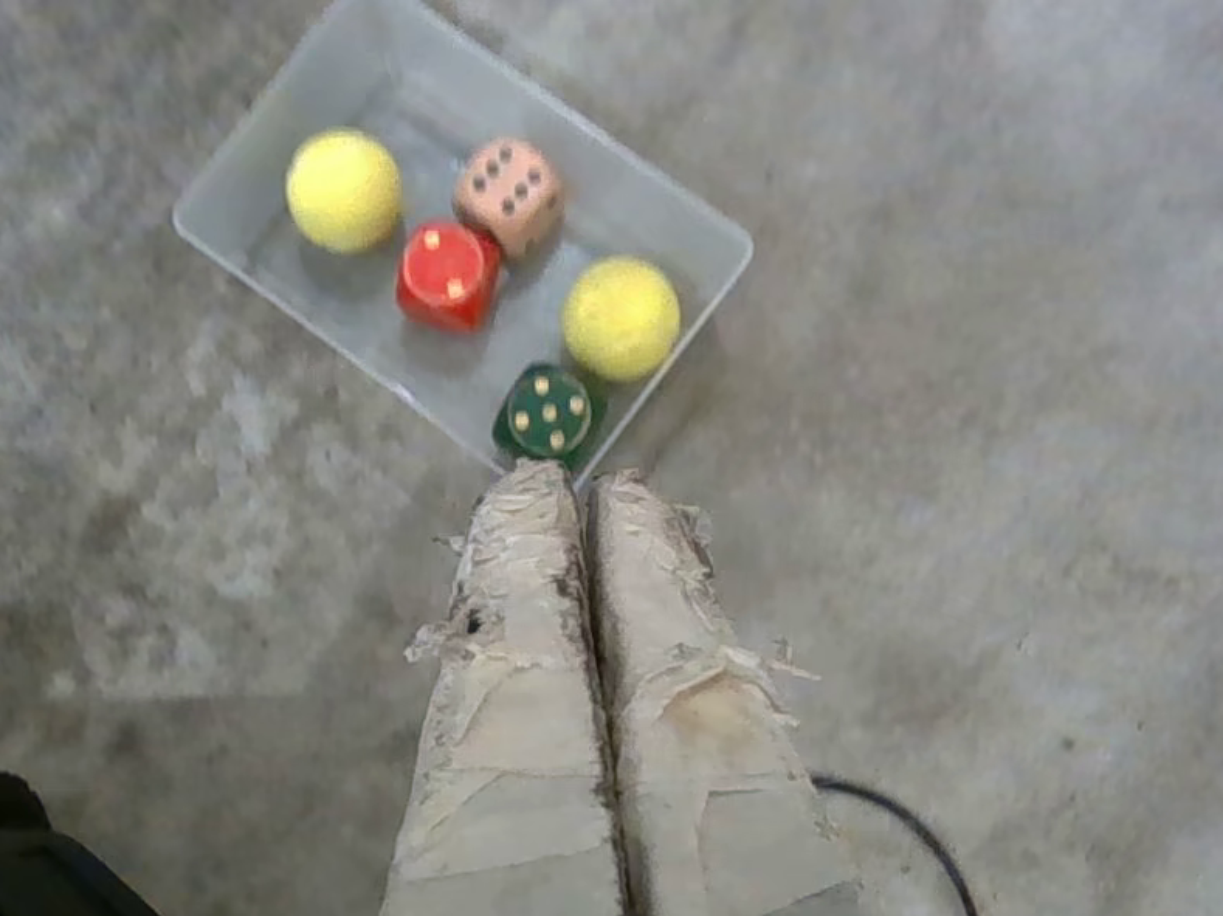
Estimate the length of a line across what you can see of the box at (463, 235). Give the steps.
True size ≈ 18.7 cm
Edge pixels: (364, 372), (561, 101)
Size in the image = sqrt((561 - 364)^2 + (372 - 101)^2) = 335 px
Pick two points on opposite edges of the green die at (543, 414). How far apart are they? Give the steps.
True size ≈ 5.0 cm
Edge pixels: (505, 398), (591, 434)
Size in the image = sqrt((591 - 505)^2 + (434 - 398)^2) = 93 px
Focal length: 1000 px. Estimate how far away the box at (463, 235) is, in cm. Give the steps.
Depth = focal length * true size / size in the image = 1000 * 18.7 / 335 = 55.8 cm
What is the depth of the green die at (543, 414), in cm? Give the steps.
Depth = focal length * true size / size in the image = 1000 * 5.0 / 93 = 53.8 cm
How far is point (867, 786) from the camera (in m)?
0.57
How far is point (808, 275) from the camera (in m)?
0.58
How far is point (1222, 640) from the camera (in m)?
0.57
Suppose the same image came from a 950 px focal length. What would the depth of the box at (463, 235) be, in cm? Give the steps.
Depth = focal length * true size / size in the image = 950 * 18.7 / 335 = 53.0 cm
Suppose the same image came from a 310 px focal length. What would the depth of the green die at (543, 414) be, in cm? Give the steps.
Depth = focal length * true size / size in the image = 310 * 5.0 / 93 = 16.7 cm
